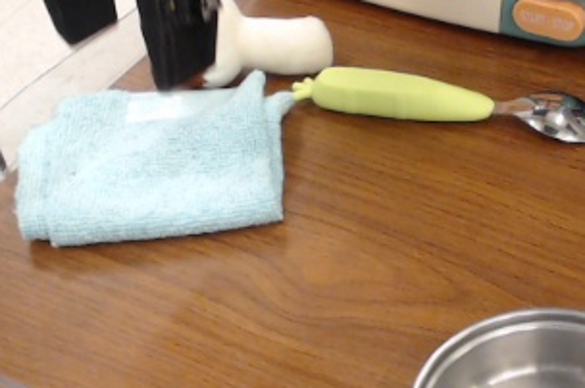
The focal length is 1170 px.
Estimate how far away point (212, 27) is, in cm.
45.2
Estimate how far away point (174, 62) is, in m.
0.44
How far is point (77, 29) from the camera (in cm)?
48.4
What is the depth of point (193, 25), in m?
0.45
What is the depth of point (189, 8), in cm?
43.0
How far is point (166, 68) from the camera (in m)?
0.45
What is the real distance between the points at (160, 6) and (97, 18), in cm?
7.8
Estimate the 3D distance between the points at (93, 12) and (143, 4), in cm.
6.8
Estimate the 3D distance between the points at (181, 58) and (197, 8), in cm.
3.3
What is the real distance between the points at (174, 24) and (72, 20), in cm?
7.2
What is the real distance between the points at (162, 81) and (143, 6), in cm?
3.2
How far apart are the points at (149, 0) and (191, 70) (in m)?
0.04
